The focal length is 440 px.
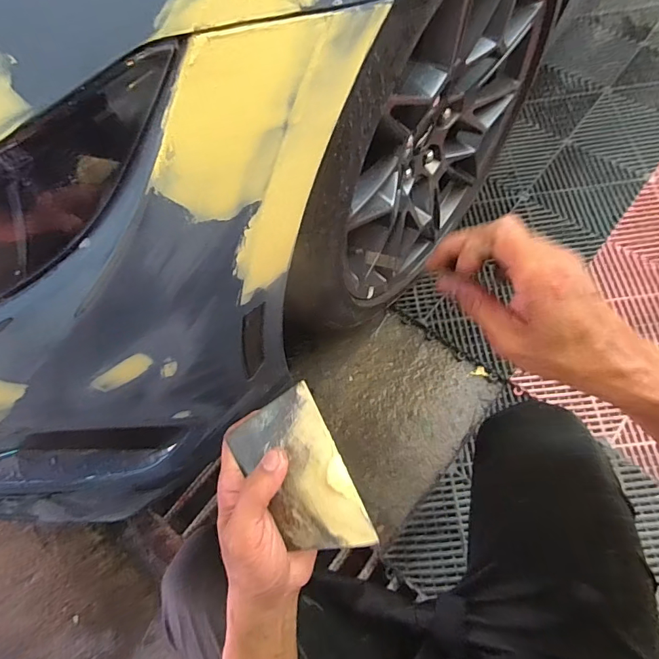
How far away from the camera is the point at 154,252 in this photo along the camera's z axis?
0.985ft

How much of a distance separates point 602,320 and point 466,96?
1.752 feet

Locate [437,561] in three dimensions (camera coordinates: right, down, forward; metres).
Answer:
(0.189, 0.407, 0.765)

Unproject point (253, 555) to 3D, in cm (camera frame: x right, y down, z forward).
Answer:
(-5.4, 15.9, 30.8)

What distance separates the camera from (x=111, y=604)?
0.81 m

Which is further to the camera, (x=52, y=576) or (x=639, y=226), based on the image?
(x=639, y=226)

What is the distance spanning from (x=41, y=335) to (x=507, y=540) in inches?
18.01

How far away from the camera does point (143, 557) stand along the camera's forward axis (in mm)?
843

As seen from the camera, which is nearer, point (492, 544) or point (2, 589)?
point (492, 544)

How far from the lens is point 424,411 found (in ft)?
2.84

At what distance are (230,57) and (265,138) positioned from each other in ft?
0.18

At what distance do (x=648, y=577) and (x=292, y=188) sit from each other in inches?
19.73

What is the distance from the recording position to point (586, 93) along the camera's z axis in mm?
1106

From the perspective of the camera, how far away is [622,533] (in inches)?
16.11

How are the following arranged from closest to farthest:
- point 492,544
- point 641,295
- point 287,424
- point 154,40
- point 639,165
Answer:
point 154,40, point 287,424, point 492,544, point 641,295, point 639,165

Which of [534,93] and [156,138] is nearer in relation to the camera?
[156,138]

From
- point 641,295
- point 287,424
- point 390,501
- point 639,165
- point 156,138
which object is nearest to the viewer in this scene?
point 156,138

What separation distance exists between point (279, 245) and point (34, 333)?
0.651 ft

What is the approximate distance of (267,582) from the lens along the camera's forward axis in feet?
1.04

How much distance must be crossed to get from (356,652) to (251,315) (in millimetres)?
432

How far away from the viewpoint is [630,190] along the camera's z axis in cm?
98.5

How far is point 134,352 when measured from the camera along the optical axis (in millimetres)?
361

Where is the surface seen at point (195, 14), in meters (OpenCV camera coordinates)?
(-0.071, -0.166, 0.230)
